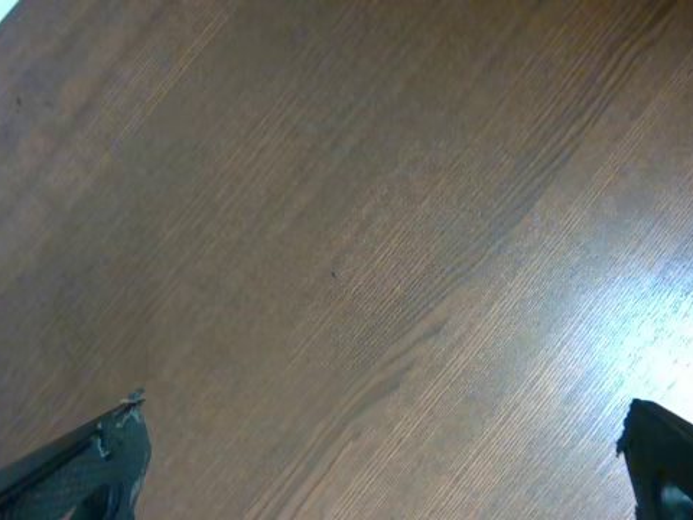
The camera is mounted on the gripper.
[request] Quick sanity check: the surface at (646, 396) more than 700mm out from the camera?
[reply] Nope
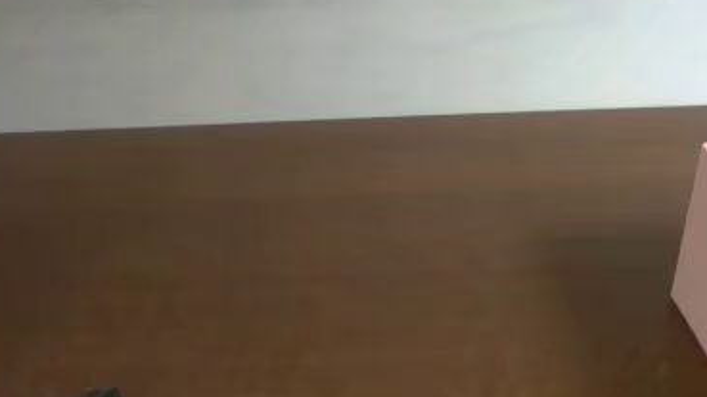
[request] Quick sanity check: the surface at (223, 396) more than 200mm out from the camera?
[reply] Yep
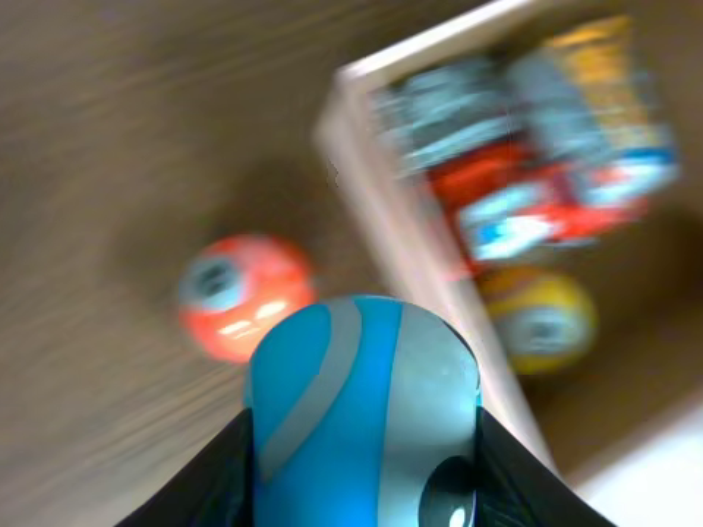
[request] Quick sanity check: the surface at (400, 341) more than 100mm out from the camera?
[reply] Nope
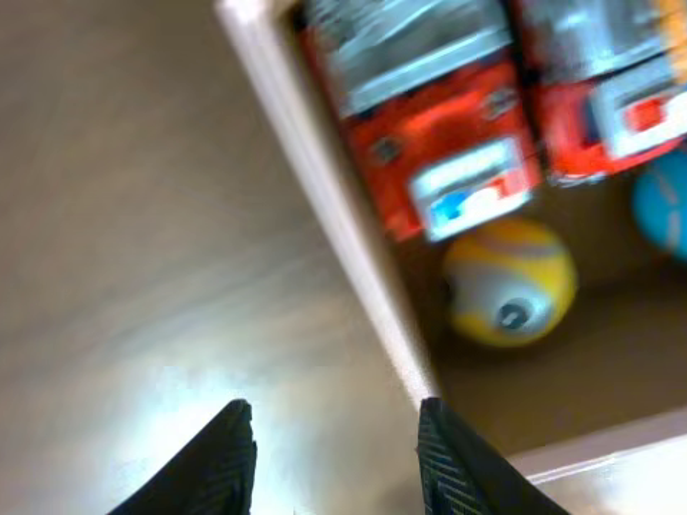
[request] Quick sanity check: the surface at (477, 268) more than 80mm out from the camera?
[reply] Yep
